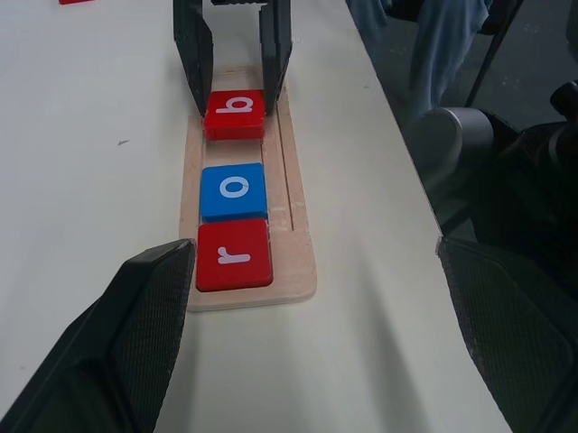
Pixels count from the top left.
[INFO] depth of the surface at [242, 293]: 13.8 cm
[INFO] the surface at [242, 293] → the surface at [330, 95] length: 14.2 cm
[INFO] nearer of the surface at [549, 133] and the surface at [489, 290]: The surface at [489, 290]
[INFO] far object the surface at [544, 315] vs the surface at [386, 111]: The surface at [386, 111]
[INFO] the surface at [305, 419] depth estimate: 12.2 cm
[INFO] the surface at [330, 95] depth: 22.2 cm
